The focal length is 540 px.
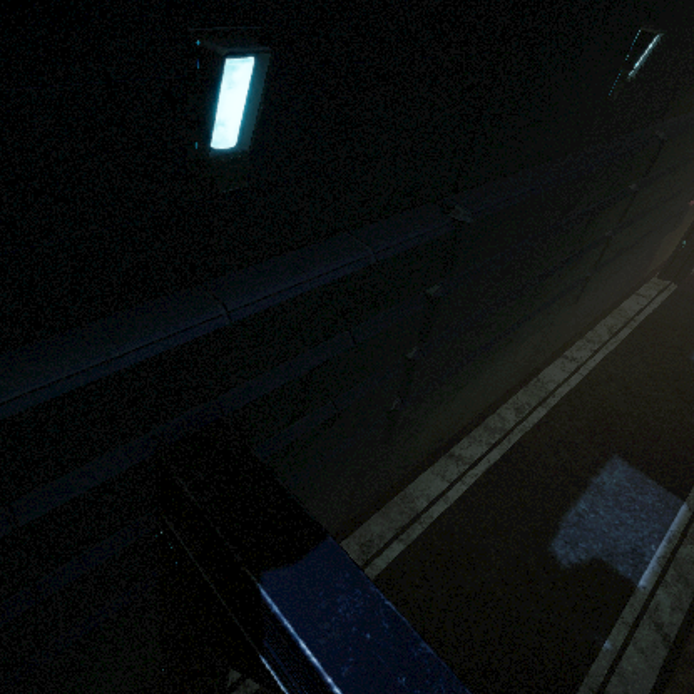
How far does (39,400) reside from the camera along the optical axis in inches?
109

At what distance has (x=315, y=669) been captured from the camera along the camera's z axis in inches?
120

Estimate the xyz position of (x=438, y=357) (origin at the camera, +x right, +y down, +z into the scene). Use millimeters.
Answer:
(1162, 97, 7062)

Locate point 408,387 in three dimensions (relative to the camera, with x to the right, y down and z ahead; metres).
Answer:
(0.76, 0.47, 6.93)

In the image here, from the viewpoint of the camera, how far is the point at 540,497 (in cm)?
1056

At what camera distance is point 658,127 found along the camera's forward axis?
30.5ft

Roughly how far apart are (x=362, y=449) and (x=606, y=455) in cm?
698

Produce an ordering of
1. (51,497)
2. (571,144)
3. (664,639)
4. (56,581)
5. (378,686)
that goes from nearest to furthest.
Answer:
(378,686)
(51,497)
(56,581)
(571,144)
(664,639)

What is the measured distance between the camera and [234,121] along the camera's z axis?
270 cm

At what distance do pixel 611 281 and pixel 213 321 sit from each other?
13.1 m

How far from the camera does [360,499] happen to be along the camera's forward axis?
8985 millimetres

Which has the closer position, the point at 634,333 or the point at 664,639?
the point at 664,639

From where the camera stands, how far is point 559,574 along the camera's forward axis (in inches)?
373

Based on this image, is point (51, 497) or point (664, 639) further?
point (664, 639)

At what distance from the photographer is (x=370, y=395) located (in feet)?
20.1

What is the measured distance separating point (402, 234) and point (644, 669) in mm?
7803

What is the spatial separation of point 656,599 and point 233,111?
1025 cm

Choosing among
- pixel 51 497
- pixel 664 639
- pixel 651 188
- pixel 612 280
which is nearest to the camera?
pixel 51 497

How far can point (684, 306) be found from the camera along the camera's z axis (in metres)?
17.0

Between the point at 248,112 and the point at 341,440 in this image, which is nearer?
the point at 248,112

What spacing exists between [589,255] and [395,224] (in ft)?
20.7

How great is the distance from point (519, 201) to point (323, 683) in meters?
4.95

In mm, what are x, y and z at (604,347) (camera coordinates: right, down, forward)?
(6647, -83, 14605)
